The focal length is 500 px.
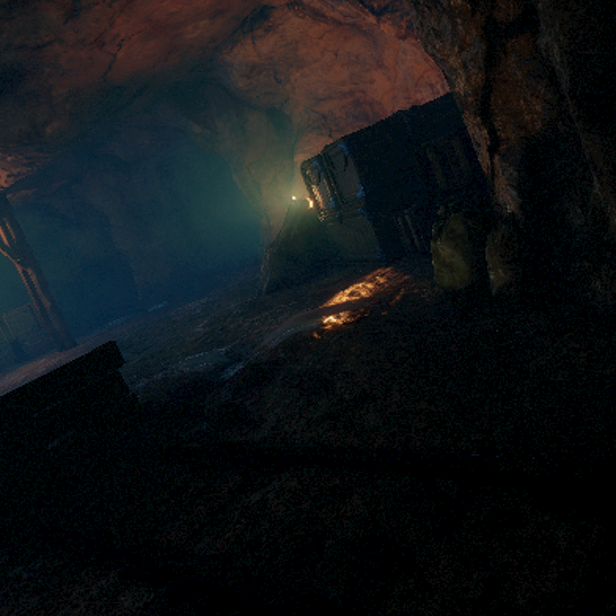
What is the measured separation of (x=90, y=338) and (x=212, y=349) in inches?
405

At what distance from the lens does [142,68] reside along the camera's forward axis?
992cm

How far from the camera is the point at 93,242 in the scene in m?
19.0

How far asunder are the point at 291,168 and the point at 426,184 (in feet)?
27.6

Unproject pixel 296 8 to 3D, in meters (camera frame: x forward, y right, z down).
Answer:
(9.53, -0.24, -5.84)

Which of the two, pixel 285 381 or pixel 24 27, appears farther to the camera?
pixel 24 27

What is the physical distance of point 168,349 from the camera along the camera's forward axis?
7496 millimetres

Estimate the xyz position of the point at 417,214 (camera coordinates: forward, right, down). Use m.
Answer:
(5.92, 1.26, -1.11)

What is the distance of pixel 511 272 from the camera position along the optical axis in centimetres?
336

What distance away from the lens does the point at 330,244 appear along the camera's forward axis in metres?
8.68

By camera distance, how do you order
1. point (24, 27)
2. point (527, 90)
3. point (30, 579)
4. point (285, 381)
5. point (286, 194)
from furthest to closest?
point (286, 194) → point (24, 27) → point (285, 381) → point (527, 90) → point (30, 579)

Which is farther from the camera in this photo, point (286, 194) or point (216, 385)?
point (286, 194)

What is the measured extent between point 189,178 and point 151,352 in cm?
1308

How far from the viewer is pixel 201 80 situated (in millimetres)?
12408

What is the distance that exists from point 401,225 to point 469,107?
9.99 ft

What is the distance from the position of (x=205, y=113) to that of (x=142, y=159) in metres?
3.98

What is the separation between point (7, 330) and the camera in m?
16.3

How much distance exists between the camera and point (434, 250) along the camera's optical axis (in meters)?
4.04

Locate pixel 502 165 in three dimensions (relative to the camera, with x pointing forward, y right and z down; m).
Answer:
(3.18, 1.20, -0.90)

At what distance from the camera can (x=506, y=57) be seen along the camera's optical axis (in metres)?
2.75

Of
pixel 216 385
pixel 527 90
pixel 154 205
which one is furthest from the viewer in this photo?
pixel 154 205

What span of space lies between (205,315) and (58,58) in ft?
16.5

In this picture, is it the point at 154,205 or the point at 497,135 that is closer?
the point at 497,135
